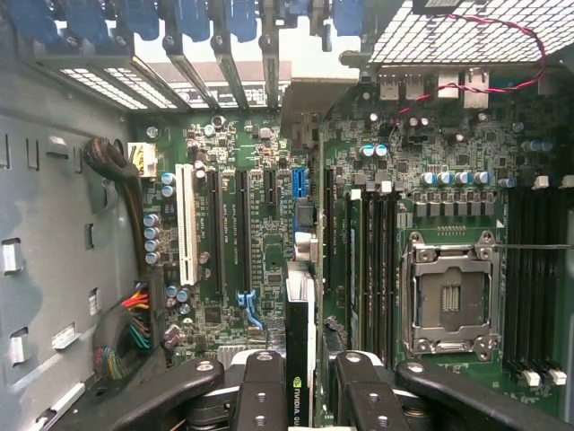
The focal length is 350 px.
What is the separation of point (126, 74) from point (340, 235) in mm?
172

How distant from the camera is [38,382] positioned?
0.512 ft

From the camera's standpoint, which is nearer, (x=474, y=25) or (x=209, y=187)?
(x=474, y=25)

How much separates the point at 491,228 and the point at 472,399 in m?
0.215

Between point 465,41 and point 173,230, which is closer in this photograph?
point 465,41

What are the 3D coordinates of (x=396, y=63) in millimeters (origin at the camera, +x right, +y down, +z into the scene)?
(70, -98, 221)

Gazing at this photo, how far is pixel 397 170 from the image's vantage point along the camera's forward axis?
0.262 metres

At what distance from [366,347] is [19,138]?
248 mm

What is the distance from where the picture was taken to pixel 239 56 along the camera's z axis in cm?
15.4

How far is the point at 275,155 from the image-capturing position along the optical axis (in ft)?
0.852

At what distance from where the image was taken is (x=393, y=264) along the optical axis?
26.5 cm

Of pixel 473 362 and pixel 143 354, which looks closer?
pixel 143 354

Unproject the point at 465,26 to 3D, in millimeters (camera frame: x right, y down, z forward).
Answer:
(87, -93, 169)

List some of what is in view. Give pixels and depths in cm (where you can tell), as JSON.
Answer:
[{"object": "CPU socket", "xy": [448, 296], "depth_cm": 26.9}, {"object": "gpu", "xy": [300, 333]}]

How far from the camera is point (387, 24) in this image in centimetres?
15.6

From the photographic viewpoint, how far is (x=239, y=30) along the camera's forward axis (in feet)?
0.459

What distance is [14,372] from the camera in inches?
5.64

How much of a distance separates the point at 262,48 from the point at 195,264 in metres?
0.162
